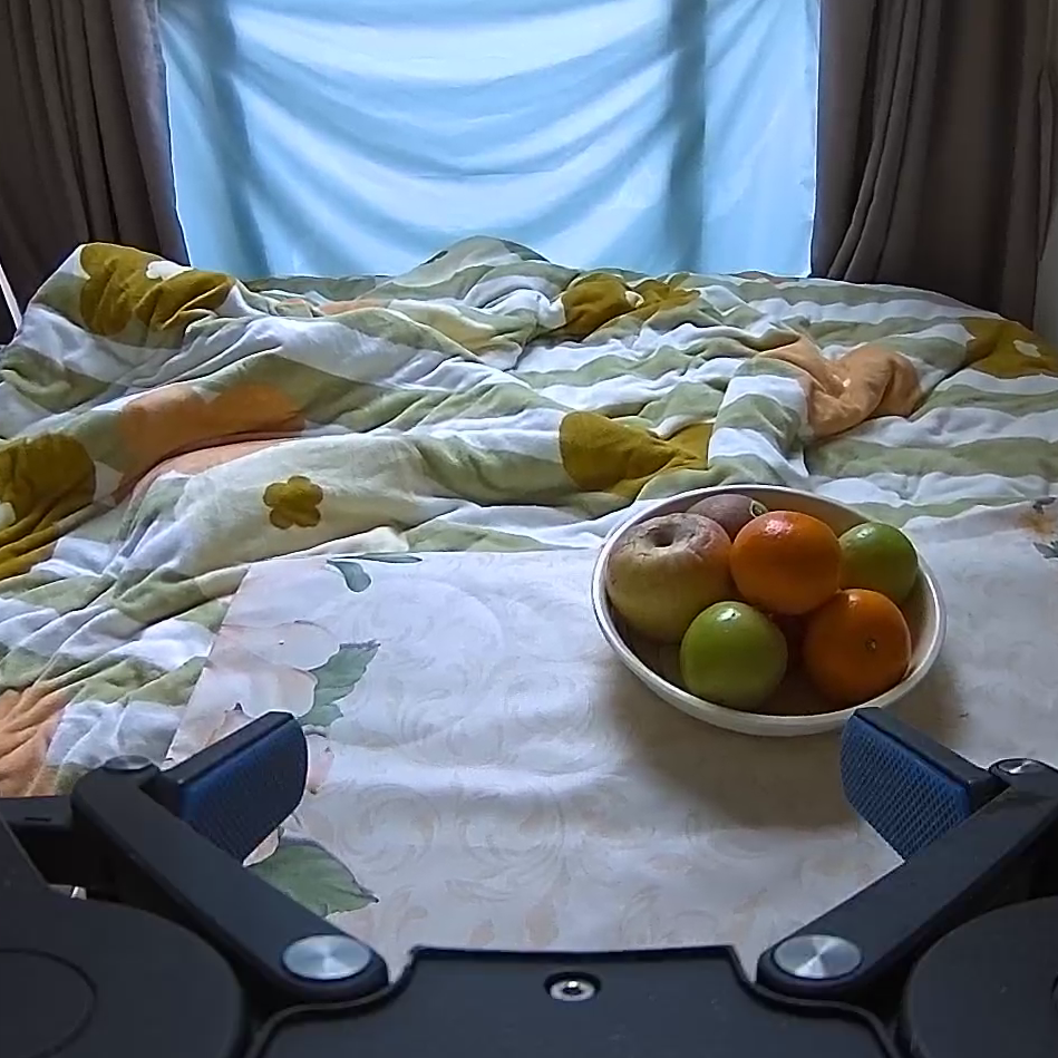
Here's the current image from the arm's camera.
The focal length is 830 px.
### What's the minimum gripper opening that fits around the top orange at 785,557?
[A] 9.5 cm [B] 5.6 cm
B

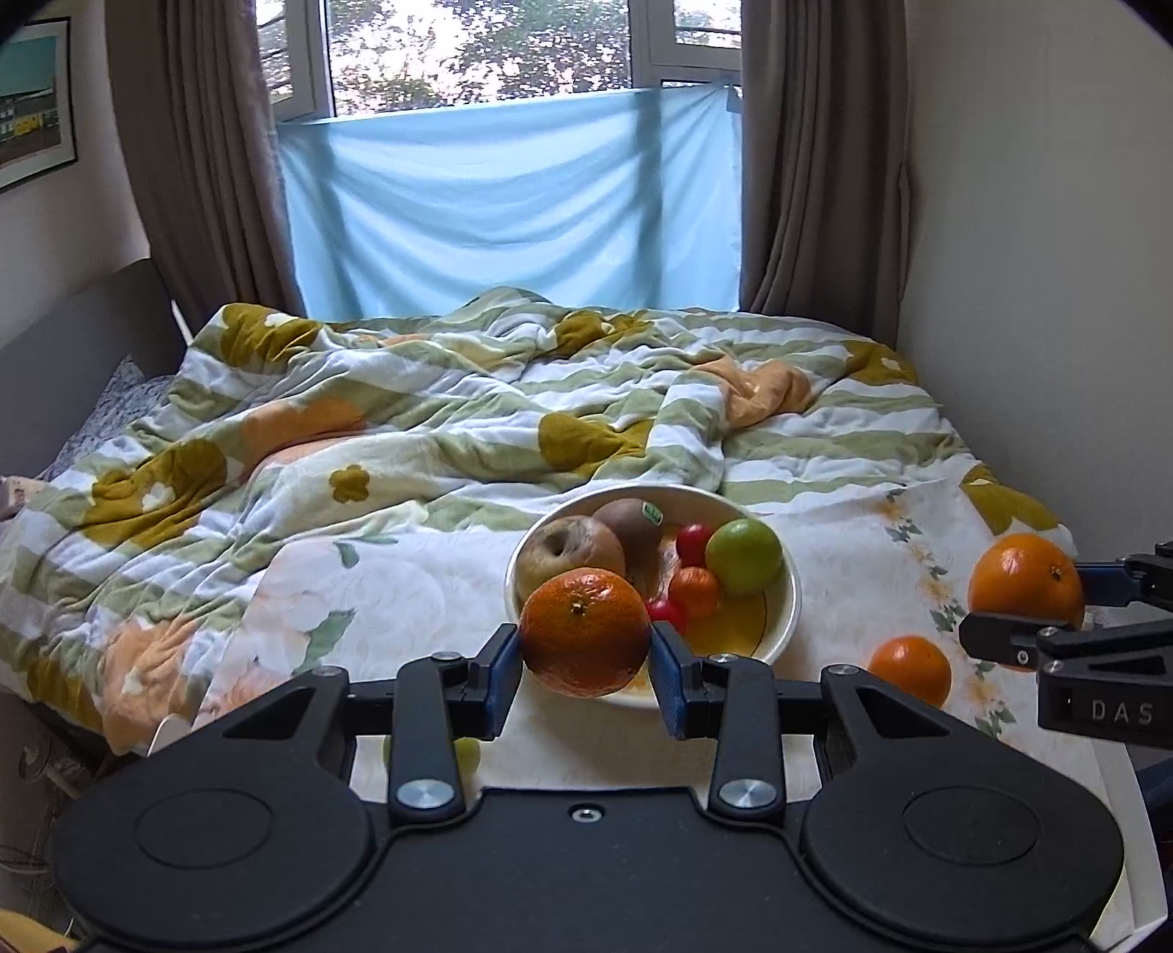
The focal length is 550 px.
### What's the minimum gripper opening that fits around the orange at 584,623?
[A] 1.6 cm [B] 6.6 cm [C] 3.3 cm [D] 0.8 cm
C

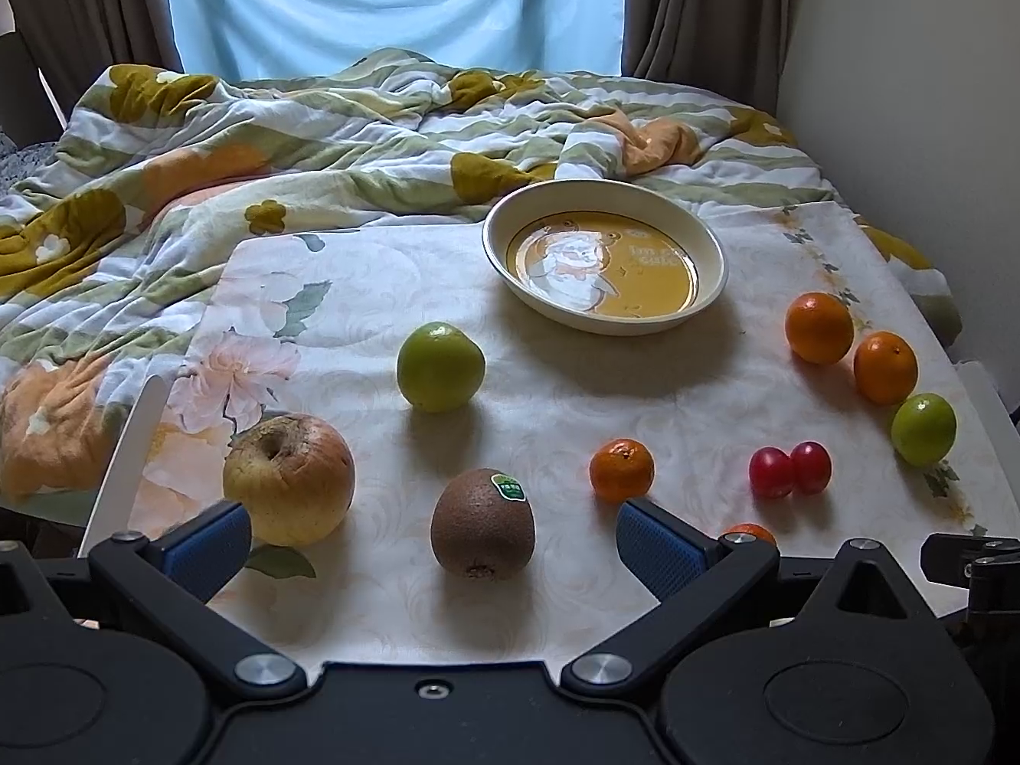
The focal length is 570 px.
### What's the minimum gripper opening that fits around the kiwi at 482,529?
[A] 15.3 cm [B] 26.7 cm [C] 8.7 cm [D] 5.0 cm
D

